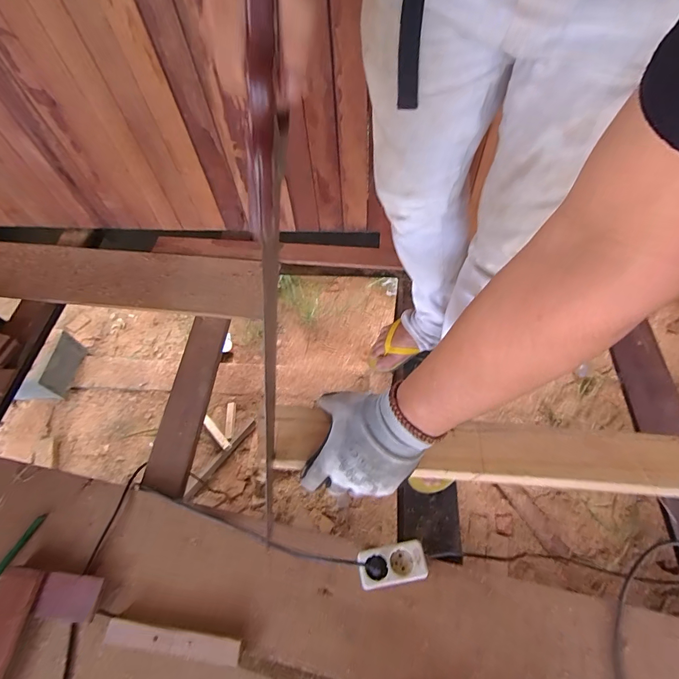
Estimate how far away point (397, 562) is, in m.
0.613
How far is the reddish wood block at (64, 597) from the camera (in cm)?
65.2
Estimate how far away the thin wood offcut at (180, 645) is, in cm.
60.8
